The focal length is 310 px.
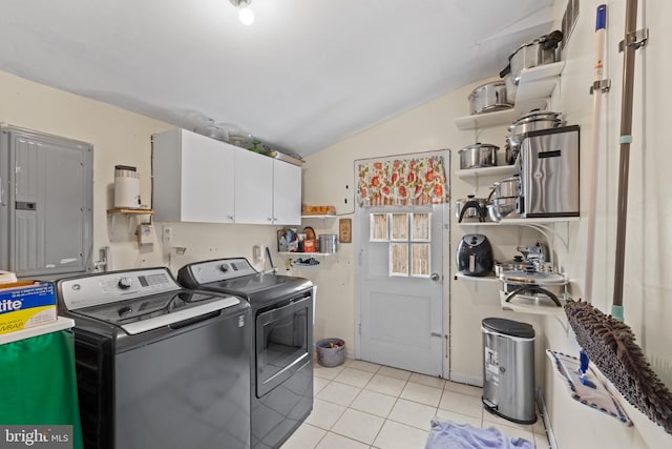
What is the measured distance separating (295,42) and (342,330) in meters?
2.84

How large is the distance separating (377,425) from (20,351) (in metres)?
2.16

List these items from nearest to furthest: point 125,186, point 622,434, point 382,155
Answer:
point 622,434 < point 125,186 < point 382,155

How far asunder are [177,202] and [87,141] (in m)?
0.63

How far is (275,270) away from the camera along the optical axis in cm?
322

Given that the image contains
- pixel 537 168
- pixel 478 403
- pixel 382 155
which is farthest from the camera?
pixel 382 155

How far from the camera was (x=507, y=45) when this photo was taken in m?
2.31

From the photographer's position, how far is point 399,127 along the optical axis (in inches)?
125

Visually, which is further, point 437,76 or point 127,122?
point 437,76

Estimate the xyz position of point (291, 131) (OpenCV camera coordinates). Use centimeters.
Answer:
(-44, -90, 300)

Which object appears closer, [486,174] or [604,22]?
[604,22]

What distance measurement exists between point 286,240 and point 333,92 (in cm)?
173

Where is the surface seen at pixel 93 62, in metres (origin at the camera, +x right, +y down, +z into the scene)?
(-1.30, -0.87, 1.65)

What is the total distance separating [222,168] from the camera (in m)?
2.44

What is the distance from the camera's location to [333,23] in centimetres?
174

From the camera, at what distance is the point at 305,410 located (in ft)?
7.63

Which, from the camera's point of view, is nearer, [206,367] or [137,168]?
[206,367]

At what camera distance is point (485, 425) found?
2.27 m

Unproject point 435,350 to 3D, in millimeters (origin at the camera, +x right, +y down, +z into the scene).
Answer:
(981, 1245, 3025)

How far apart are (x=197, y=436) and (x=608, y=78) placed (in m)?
2.29

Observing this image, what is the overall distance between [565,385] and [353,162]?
272 centimetres

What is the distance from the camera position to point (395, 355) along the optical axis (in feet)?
10.5

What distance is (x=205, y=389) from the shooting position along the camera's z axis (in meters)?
1.54
